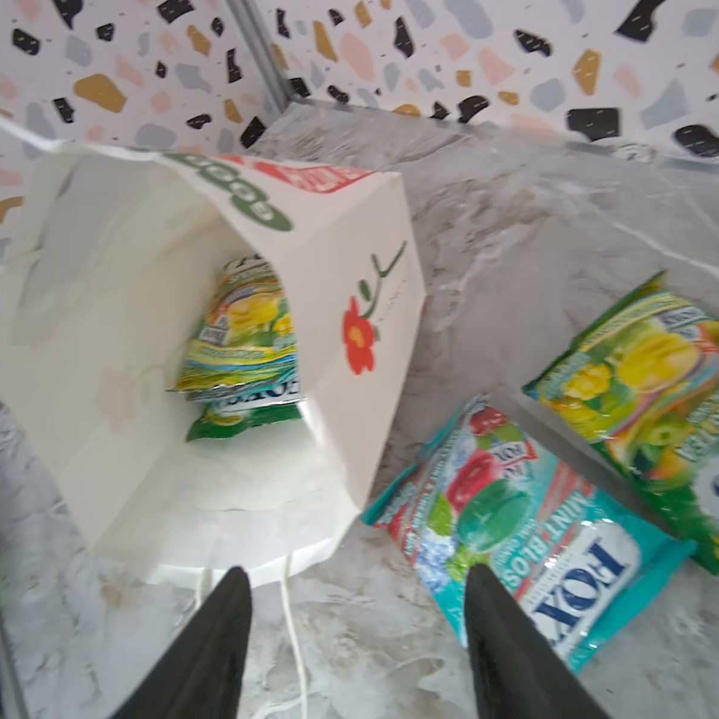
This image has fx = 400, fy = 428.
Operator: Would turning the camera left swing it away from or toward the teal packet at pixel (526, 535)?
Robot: away from
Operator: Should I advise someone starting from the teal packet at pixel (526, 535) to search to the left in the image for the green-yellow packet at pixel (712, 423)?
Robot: no
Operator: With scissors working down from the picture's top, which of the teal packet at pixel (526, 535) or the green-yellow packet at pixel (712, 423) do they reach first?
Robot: the green-yellow packet
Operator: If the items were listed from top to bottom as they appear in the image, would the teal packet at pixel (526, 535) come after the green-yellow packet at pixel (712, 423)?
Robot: yes
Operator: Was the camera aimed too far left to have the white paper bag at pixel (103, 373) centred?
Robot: no
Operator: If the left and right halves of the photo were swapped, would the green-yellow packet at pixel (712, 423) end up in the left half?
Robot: yes
